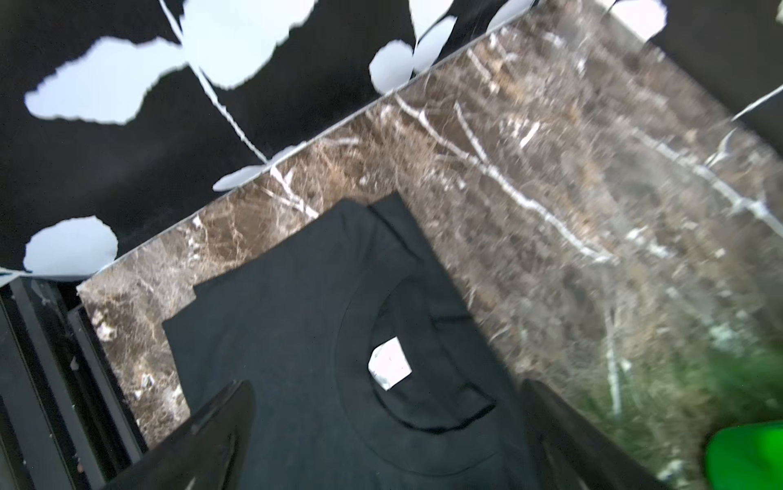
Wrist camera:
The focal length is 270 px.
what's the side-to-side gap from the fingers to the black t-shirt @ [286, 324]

Left by 3.2 inches

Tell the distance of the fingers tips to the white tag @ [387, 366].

5.5 inches

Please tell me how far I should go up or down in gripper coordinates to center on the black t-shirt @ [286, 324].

Down by 2.9 inches

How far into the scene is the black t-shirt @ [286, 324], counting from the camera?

9.0 inches

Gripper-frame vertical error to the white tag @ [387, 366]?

Down by 4.0 inches

